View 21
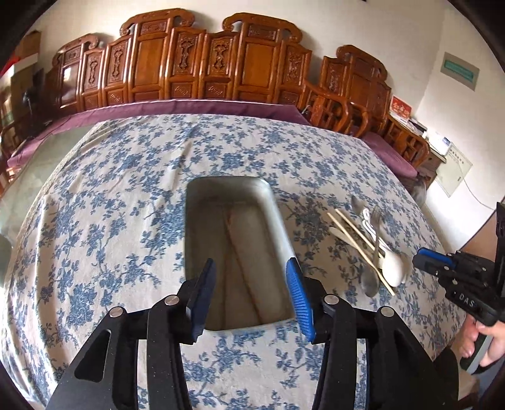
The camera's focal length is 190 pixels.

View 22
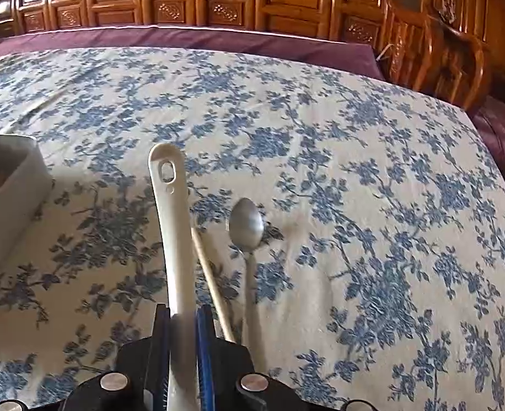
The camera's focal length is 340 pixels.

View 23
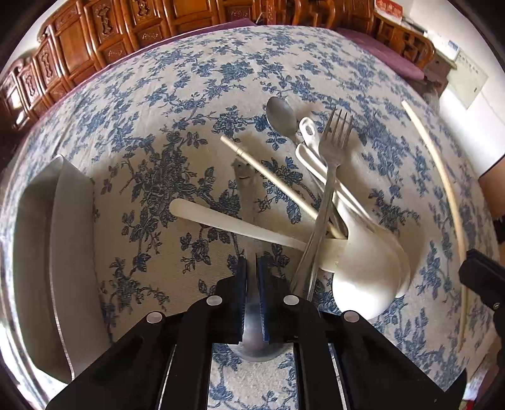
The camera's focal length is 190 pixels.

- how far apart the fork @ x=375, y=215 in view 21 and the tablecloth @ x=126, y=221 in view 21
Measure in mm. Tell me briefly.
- Around 494 mm, point to point.
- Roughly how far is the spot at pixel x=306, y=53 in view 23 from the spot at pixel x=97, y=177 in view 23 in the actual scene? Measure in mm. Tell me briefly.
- Roughly 373 mm.
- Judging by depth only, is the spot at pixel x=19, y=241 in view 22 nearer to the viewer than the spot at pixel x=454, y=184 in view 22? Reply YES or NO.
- YES
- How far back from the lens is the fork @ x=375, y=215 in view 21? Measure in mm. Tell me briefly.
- Looks like 378 mm.
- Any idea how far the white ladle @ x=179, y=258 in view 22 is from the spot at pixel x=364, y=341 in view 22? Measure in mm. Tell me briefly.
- Straight line: 165 mm.
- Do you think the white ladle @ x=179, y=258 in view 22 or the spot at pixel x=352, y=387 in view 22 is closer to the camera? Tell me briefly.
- The white ladle @ x=179, y=258 in view 22 is nearer the lens.
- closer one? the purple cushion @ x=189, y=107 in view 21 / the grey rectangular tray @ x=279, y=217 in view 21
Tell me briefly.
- That's the grey rectangular tray.
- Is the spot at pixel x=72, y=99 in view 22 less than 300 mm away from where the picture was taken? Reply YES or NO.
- NO
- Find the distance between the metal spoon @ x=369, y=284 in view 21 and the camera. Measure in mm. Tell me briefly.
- 258 mm from the camera.
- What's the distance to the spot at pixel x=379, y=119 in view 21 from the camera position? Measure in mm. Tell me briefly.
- I'd estimate 1231 mm.
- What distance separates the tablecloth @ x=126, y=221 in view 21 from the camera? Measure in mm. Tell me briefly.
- I'd estimate 260 mm.
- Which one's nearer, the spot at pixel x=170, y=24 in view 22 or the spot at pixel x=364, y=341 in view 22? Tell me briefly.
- The spot at pixel x=364, y=341 in view 22, it seems.
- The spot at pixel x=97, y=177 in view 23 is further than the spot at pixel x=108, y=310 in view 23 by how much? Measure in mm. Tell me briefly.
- Around 47 mm, I think.
